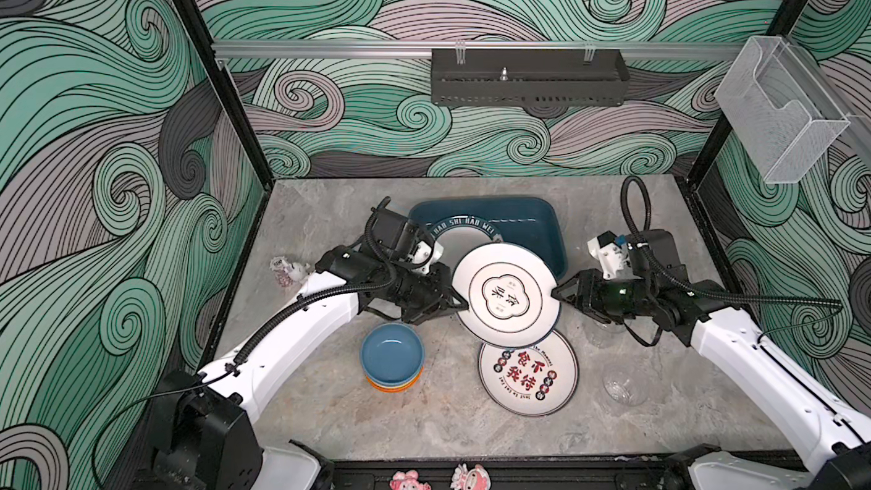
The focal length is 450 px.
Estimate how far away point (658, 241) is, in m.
0.628
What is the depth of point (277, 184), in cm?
124.4
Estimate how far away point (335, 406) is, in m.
0.853
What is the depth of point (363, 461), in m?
0.795
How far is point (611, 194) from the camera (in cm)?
122.6
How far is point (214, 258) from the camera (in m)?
1.027
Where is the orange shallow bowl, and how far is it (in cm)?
(390, 389), 81.5 cm
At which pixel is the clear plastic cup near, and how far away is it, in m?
(622, 387), 0.873 m
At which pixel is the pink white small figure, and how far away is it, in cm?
(474, 484), 73.4 cm
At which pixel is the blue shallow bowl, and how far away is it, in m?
(391, 355), 0.832 m
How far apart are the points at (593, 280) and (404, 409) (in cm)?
43.7
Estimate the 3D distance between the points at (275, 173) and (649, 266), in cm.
103.6
